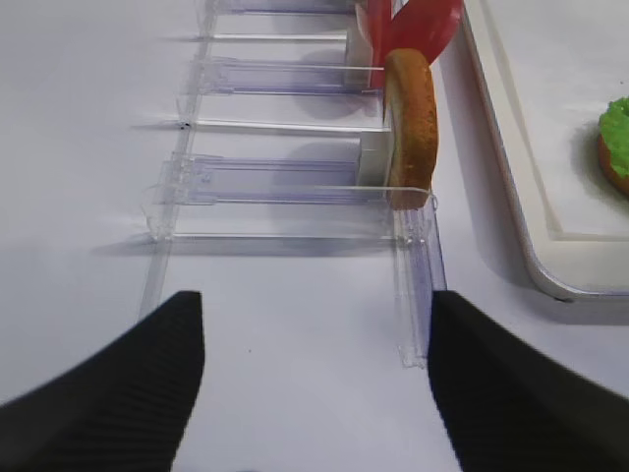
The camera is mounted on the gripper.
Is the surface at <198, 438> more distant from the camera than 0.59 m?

no

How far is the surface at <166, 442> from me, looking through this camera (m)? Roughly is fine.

0.09 m

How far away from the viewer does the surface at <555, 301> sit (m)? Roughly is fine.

0.33 m

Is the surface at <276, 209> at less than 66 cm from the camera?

yes

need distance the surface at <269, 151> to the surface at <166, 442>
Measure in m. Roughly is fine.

0.33 m

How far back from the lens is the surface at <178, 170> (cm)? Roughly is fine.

40 cm

